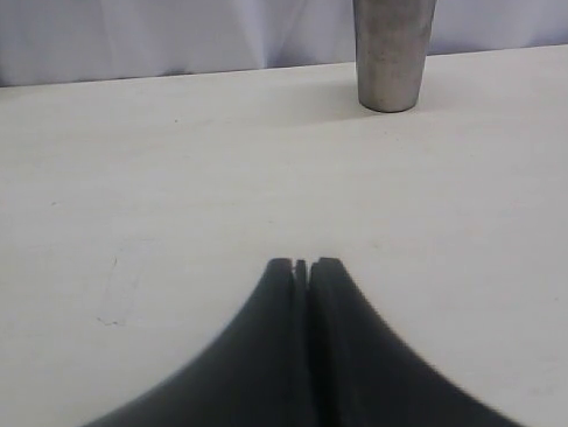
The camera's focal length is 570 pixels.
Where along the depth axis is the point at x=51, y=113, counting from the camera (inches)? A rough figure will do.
24

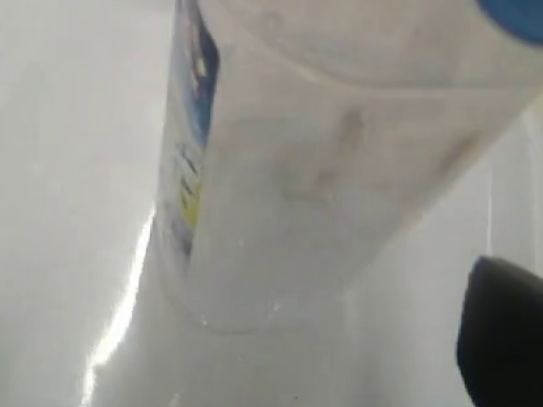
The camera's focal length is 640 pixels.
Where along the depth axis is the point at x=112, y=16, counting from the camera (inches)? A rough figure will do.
10

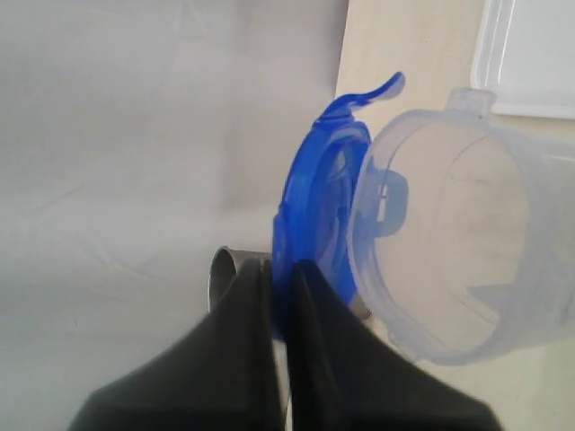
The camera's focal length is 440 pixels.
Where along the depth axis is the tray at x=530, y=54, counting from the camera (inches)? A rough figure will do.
11

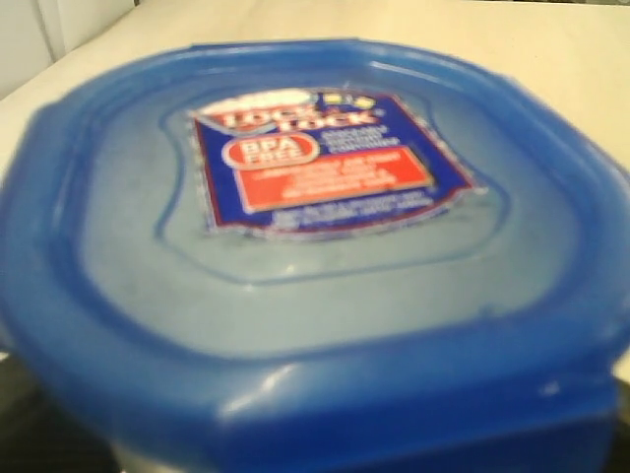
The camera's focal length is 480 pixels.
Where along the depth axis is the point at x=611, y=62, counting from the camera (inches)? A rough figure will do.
19

